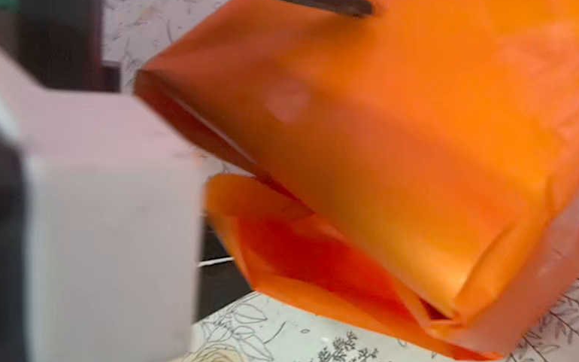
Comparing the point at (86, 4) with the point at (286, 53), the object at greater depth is the point at (286, 53).
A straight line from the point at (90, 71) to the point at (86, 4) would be 0.6 inches long.
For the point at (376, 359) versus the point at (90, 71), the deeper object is the point at (376, 359).
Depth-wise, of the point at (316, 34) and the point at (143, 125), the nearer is the point at (143, 125).
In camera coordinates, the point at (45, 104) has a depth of 3.1 inches.
